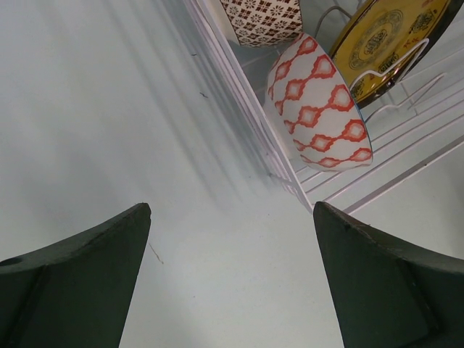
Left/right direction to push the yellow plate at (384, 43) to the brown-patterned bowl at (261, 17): left.
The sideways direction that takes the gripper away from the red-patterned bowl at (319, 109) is left.
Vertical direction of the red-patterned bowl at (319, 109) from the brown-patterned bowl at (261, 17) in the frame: down
